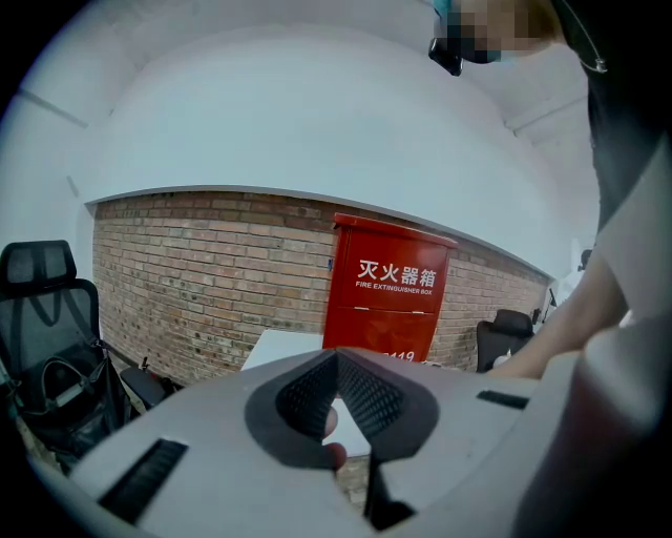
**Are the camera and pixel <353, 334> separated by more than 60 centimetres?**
No

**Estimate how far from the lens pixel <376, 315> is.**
Approx. 39.1 centimetres

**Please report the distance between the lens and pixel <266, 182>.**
Approx. 59.6 centimetres

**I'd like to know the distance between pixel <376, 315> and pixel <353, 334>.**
Approx. 7.7 centimetres

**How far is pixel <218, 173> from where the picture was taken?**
Approx. 55.8 centimetres

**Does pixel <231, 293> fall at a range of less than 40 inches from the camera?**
Yes

